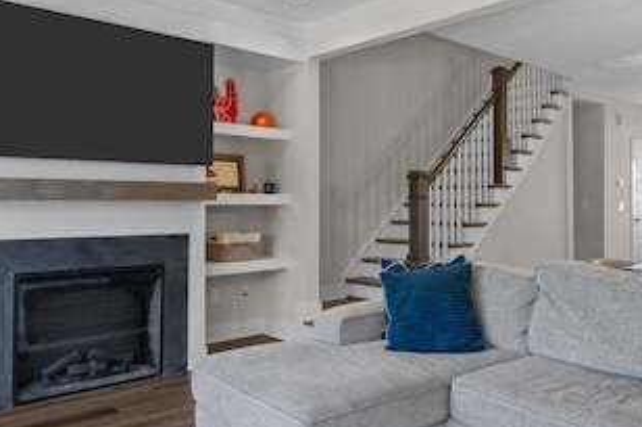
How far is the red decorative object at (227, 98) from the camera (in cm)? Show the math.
Edge pixels: (227, 78), (227, 123)
True size ≈ 35.6 cm
Apparent size = 123 - 78 = 45 px
Focal length ≈ 630 px
Distance from the camera = focal length · true size / apparent size = 630 · 35.6 / 45 = 498.4 cm
